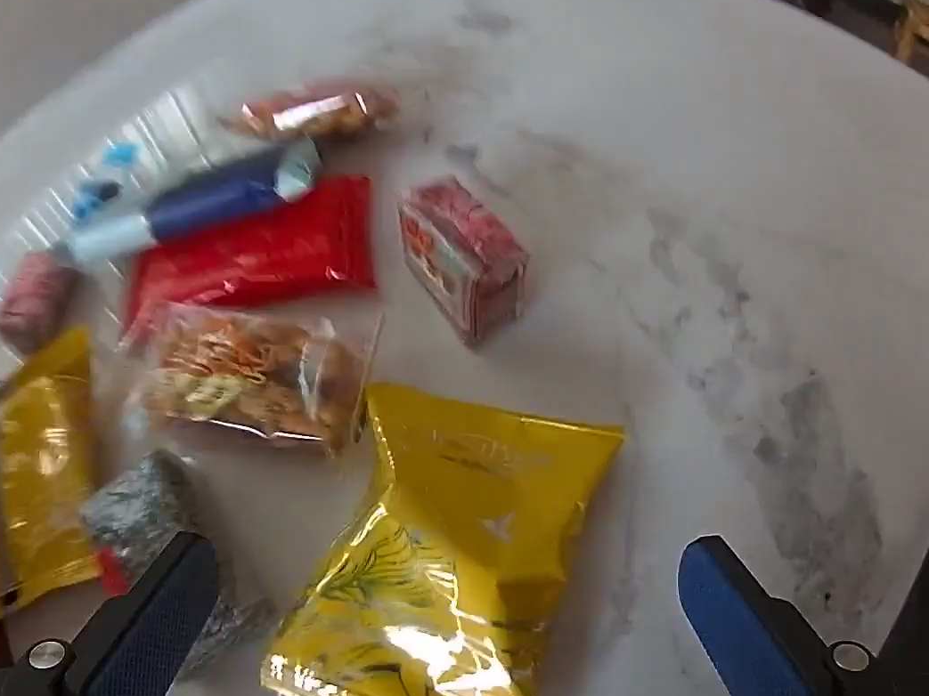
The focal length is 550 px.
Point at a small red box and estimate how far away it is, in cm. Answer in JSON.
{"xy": [463, 256], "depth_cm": 15.7}
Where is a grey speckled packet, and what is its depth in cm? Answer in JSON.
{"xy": [151, 514], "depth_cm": 13.3}
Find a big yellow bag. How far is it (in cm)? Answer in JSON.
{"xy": [445, 577], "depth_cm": 9.9}
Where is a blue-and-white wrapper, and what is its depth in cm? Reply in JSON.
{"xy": [196, 203], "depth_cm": 19.3}
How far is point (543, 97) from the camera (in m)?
0.246
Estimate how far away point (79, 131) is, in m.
0.323
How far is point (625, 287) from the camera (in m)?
0.184
